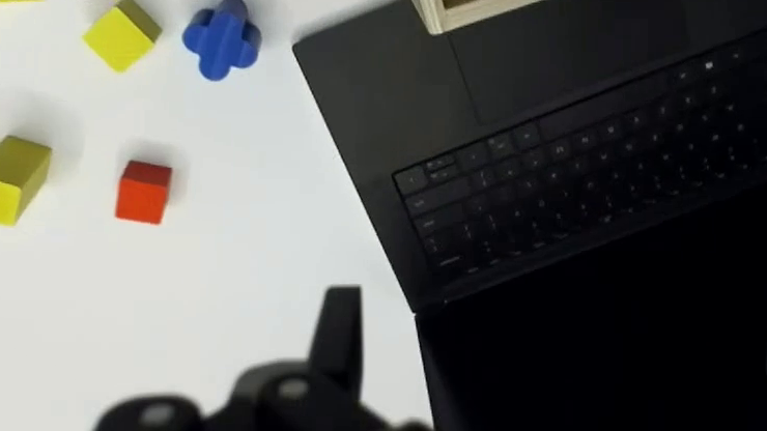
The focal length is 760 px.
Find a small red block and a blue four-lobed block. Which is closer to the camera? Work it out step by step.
Small red block: at (143, 192), depth: about 49.6 cm
Blue four-lobed block: at (222, 39), depth: about 43.3 cm
Depths: 43.3 < 49.6
Answer: blue four-lobed block
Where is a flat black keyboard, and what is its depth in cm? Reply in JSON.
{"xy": [597, 157], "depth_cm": 54.7}
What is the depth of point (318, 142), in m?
0.521
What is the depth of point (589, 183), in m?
0.556
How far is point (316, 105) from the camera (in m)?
0.505
